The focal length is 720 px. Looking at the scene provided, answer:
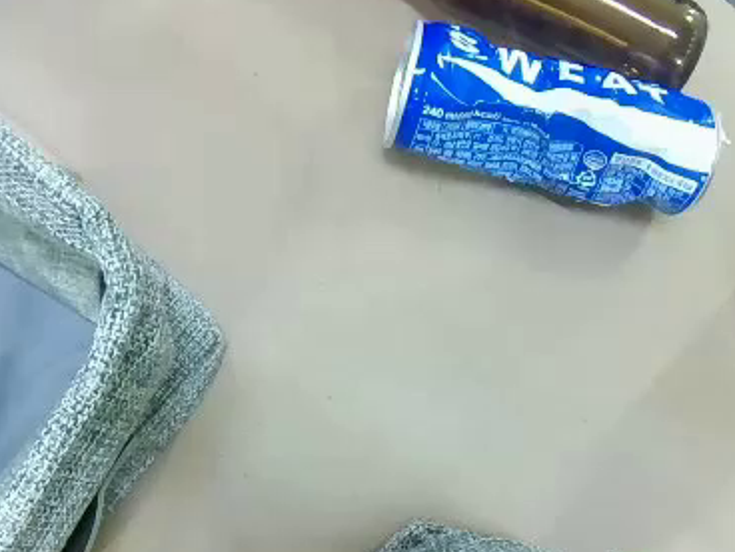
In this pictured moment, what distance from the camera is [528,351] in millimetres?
280

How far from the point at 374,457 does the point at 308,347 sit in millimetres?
48

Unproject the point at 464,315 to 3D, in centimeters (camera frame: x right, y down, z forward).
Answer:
(3.8, 1.5, 28.1)

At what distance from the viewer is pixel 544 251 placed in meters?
0.29

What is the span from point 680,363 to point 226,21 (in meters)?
0.25

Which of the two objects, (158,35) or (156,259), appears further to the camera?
(158,35)

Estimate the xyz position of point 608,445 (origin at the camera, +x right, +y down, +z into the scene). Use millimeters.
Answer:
(97, 66, 273)

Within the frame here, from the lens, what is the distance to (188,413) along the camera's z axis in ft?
0.84

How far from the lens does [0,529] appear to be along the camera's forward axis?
14.8 centimetres

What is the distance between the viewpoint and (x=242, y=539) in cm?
24.8

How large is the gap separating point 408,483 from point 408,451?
1.2 centimetres

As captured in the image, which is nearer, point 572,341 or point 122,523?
point 122,523

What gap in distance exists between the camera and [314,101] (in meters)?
0.30

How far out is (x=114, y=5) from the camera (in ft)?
1.00

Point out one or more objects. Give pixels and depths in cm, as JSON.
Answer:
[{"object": "blue can", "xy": [556, 117], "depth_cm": 25.6}]

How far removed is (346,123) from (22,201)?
158 millimetres

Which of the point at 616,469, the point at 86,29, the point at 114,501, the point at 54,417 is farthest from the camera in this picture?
the point at 86,29

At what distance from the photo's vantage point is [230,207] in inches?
11.13
